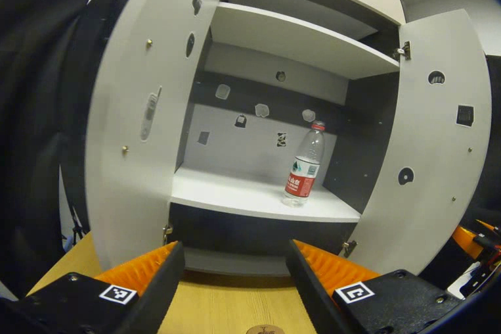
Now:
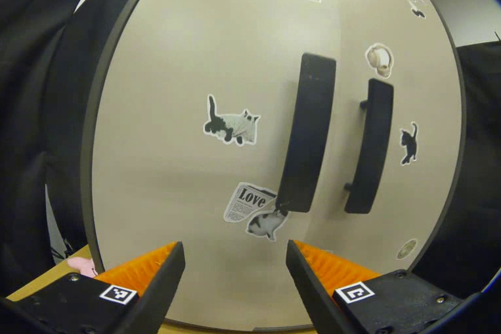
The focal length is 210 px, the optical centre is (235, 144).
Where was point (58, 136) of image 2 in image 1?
[73, 118]
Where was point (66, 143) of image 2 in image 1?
[81, 125]
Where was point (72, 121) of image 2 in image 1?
[87, 104]
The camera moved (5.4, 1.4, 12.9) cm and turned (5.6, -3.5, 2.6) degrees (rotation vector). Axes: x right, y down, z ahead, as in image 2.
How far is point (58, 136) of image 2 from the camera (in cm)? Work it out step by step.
In image 1: (73, 118)
Lens distortion: too large to triangulate
Depth ≈ 62.1 cm
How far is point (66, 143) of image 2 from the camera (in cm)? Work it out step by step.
In image 1: (81, 125)
Lens distortion: too large to triangulate
Depth ≈ 64.5 cm
